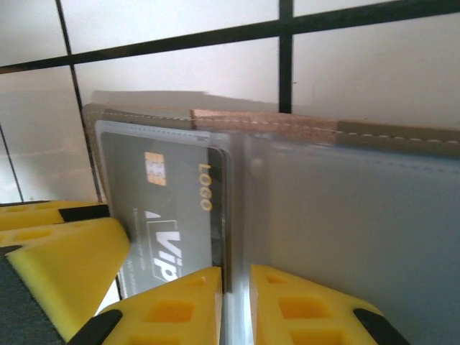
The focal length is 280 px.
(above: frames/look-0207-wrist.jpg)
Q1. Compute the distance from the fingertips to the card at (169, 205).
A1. 3.3 cm.

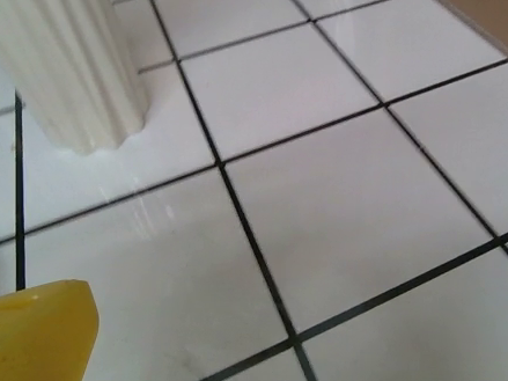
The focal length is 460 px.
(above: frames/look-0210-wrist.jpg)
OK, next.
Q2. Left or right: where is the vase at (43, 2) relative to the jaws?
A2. Left.

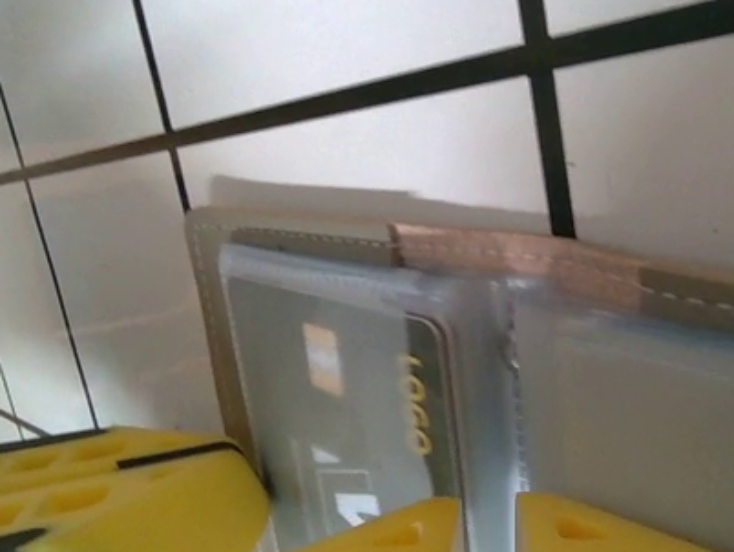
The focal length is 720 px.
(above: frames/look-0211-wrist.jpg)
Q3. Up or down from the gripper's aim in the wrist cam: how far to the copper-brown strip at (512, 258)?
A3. 2.9 cm up.

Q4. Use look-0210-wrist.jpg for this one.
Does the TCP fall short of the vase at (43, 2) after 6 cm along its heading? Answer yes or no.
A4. Yes.

